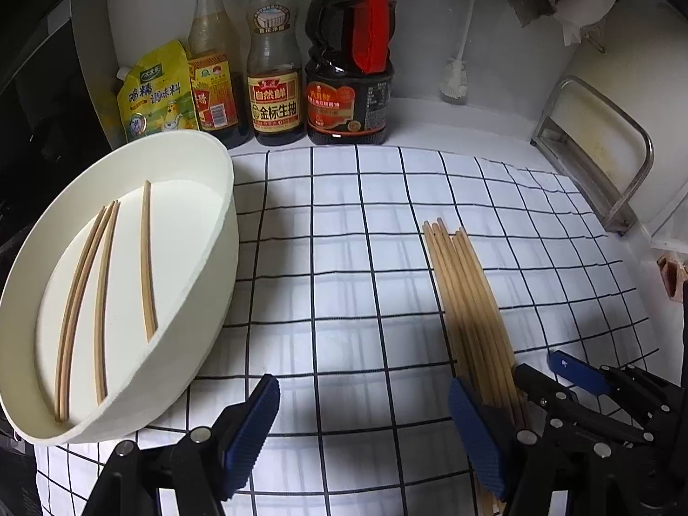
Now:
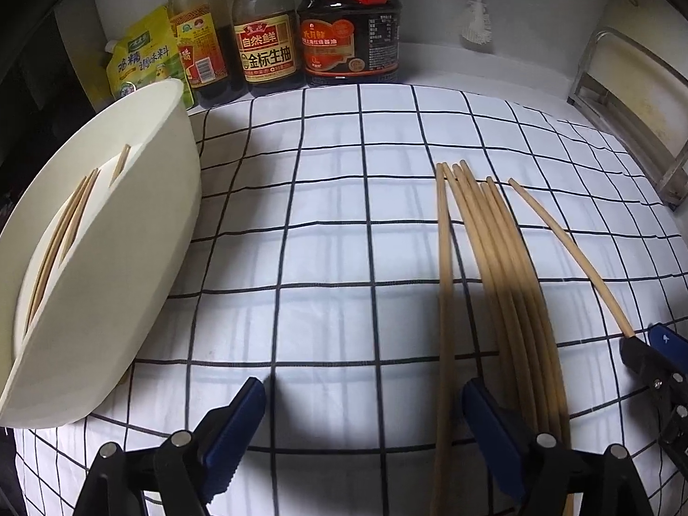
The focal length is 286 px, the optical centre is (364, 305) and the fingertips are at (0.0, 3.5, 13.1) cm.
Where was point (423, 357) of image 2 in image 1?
[417, 365]
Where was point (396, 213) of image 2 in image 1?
[391, 263]
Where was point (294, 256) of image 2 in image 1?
[322, 297]
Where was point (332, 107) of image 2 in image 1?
[335, 167]
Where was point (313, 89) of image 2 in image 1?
[319, 148]
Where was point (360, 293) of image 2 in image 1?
[370, 323]
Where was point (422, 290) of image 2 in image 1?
[413, 320]
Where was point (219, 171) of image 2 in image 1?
[244, 219]
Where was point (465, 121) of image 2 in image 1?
[441, 181]
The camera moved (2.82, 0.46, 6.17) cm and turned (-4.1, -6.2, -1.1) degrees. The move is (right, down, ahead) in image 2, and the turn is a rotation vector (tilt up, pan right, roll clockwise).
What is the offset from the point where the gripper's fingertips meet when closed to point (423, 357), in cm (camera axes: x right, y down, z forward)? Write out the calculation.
Match in image 1: (417, 365)
Lens distortion: small
With the camera's turn undone = (417, 365) rotated by (4.1, 6.2, 1.1) degrees = (448, 346)
Shift in x = 448 - 423 = 25 px
Pixels from centre = 448 - 364 = 84 px
Depth = (focal length * move right - pixels from centre * move ahead) / shift = (286 * 2.82 - 84 * 6.17) / 25 = (806.52 - 518.28) / 25 = 288.24 / 25 = 11.5 cm
Right of the camera = (x - centre x) * depth / focal length = (423 - 364) * 11.5 / 286 = 2.4 cm
Down from the camera = (y - centre y) * depth / focal length = (357 - 305) * 11.5 / 286 = 2.1 cm
Offset = (right, down, depth) - fingertips = (2.4, 2.1, 11.5) - (0.0, 3.5, 13.1) = (2.4, -1.4, -1.6) cm
Is that point where the fingertips would close? maybe
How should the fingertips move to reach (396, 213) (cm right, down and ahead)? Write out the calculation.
Match in image 1: (391, 263)
Lens distortion: too large to triangulate
Estimated depth: about 15.7 cm
Right of the camera: about 1.9 cm
Down from the camera: about -5.3 cm
Offset = (right, down, depth) - fingertips = (1.9, -5.3, 15.7) - (0.0, 3.5, 13.1) = (1.9, -8.8, 2.6) cm
Is that point where the fingertips would close? no
